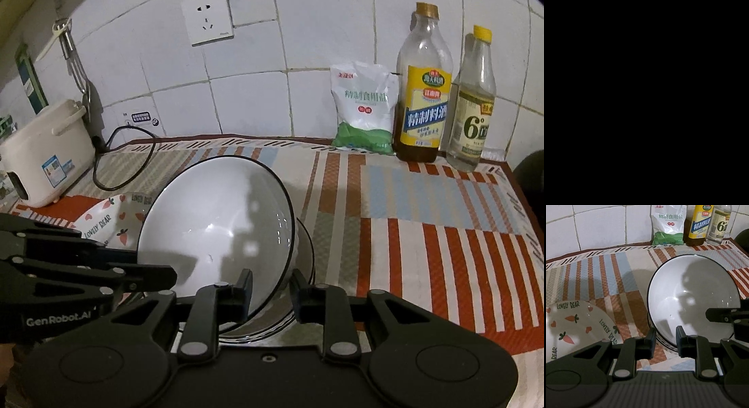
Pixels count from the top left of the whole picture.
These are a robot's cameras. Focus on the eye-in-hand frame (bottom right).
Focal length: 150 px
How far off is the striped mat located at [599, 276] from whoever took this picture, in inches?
13.7in

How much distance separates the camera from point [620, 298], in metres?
0.308m

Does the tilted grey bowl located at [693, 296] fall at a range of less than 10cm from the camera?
no

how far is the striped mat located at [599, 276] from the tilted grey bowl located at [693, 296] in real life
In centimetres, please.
24.0cm

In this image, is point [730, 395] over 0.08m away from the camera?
no

